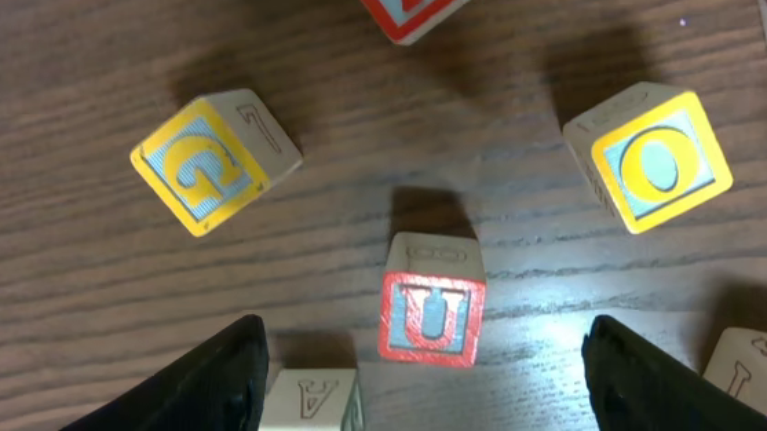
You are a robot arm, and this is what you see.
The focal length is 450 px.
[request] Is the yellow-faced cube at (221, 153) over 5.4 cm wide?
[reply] No.
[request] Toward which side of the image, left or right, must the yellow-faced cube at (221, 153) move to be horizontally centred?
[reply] Right.
